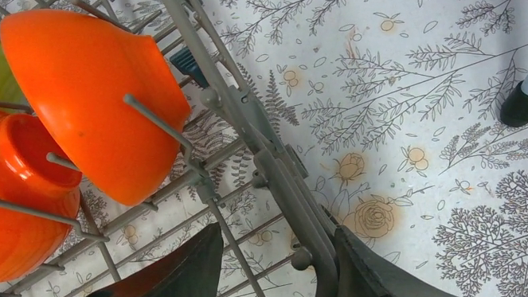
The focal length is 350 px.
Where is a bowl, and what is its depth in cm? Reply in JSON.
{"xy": [82, 64], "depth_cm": 14.7}
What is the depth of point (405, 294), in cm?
7.4
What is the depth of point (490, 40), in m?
0.231
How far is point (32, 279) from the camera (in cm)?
29.3
